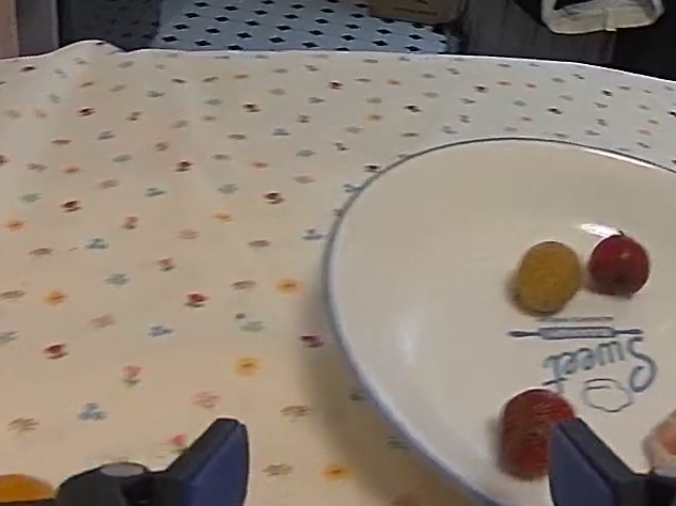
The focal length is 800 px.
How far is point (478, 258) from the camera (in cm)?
31.4
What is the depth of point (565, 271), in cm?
29.6
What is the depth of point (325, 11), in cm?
245.8
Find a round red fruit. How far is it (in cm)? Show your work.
Position in the image: (531, 412)
Endpoints: (509, 473), (550, 391)
Apparent span = √((550 − 509)² + (473 − 391)²) = 92 px
Actual span ≈ 2.8 cm
Distance from the camera = focal length × actual span ÷ apparent span = 800 × 2.8 ÷ 92 = 24.3 cm
